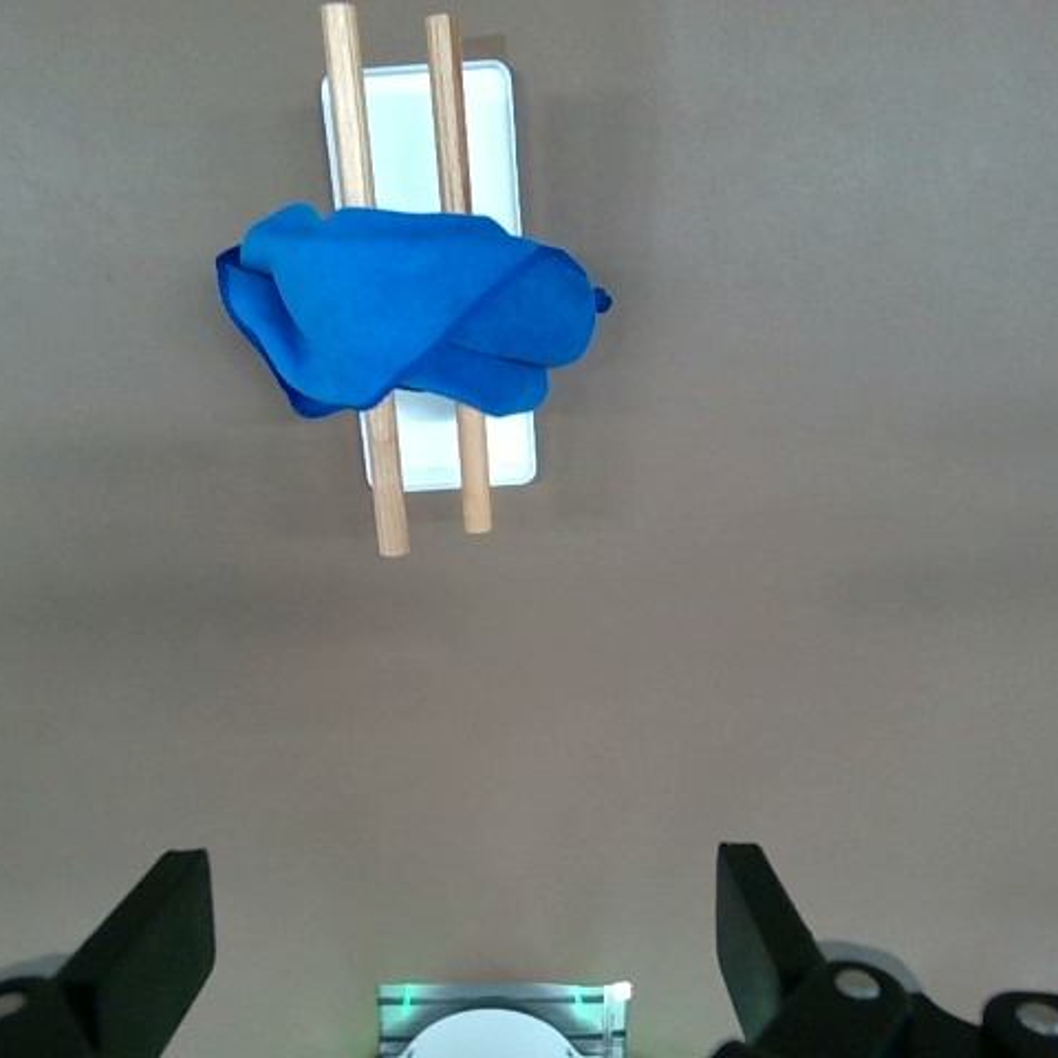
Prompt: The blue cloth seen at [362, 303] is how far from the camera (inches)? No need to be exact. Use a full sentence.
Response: From where the picture was taken, the blue cloth seen at [362, 303] is about 15 in away.

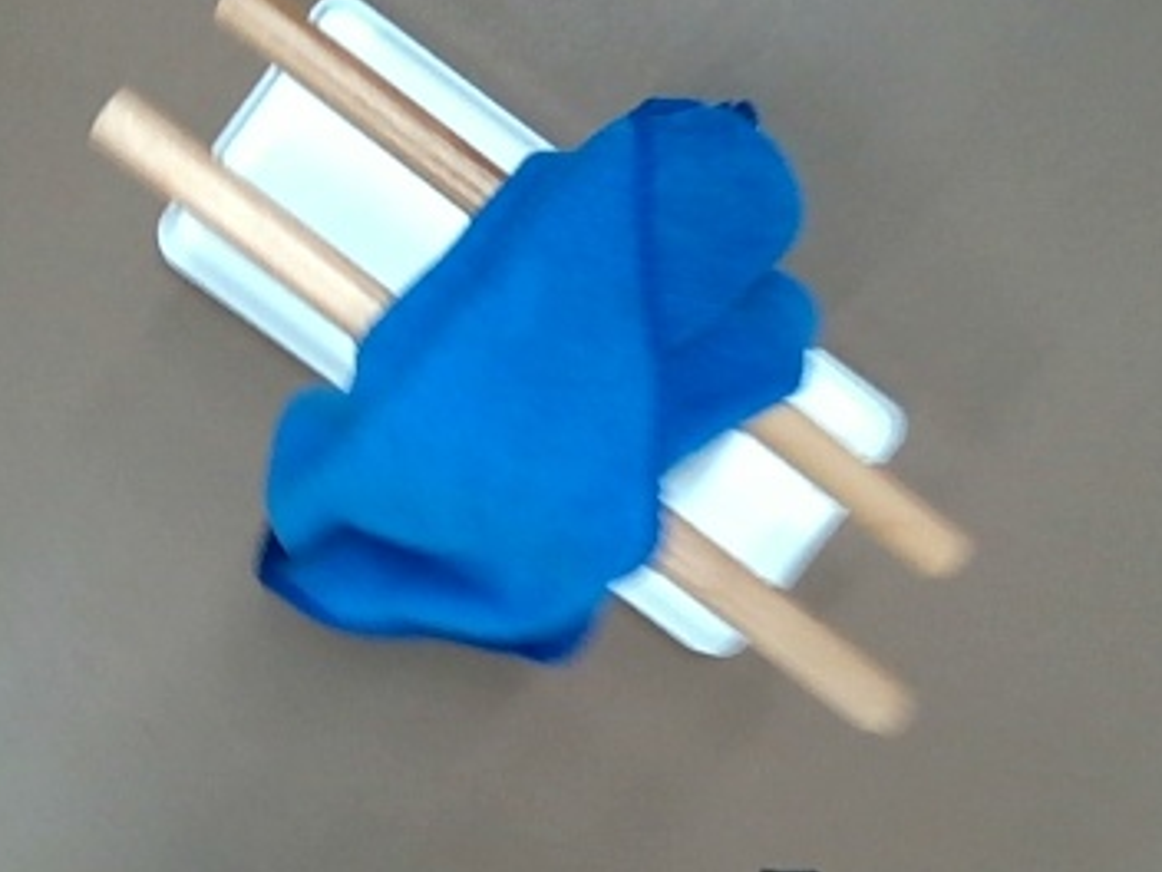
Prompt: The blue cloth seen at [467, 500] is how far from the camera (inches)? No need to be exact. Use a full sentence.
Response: From where the picture was taken, the blue cloth seen at [467, 500] is about 12 in away.

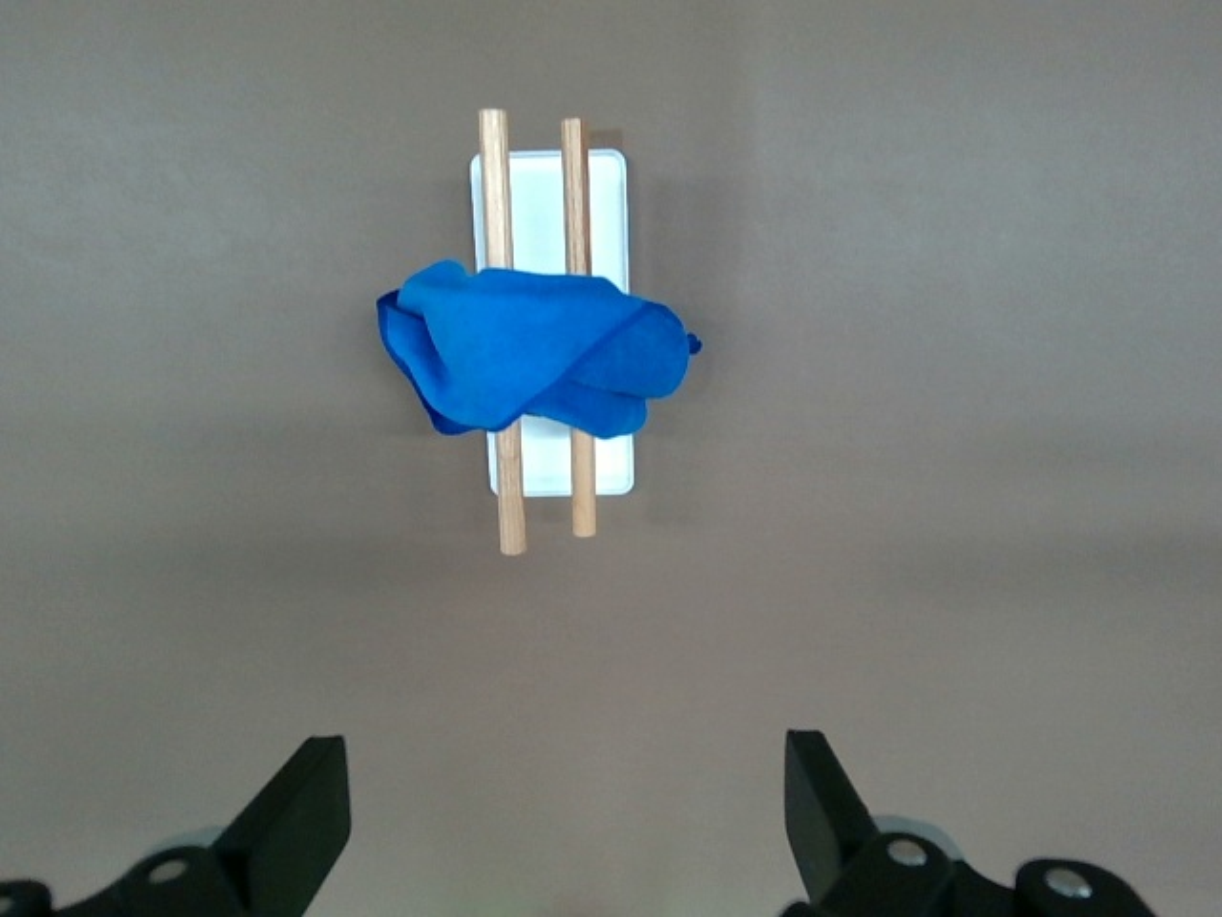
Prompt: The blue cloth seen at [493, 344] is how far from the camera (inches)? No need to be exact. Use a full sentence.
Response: From where the picture was taken, the blue cloth seen at [493, 344] is about 15 in away.

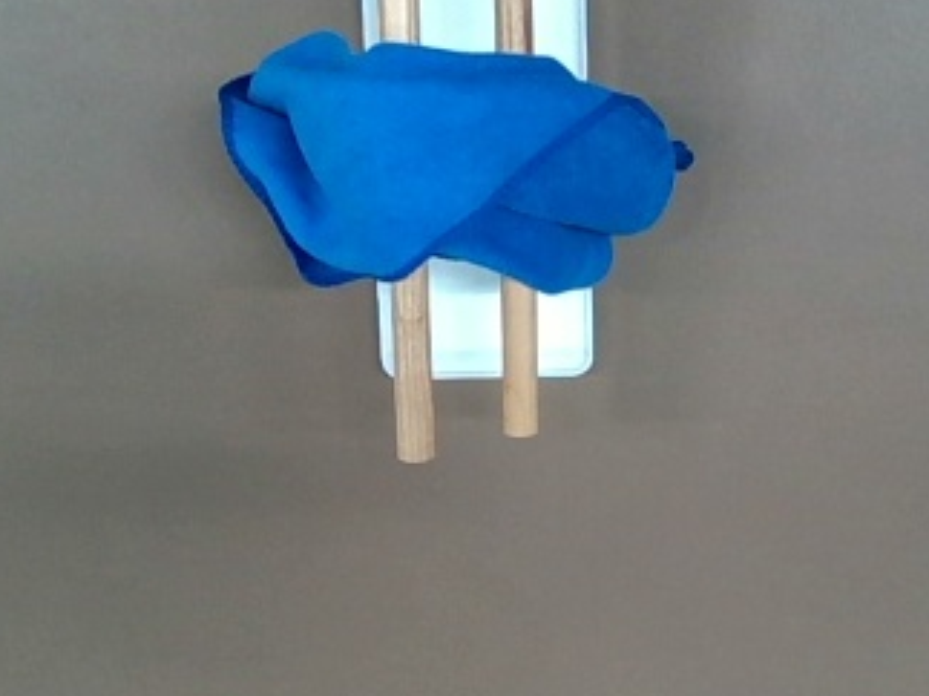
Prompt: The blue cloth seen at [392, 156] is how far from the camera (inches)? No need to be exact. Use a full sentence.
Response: From where the picture was taken, the blue cloth seen at [392, 156] is about 16 in away.

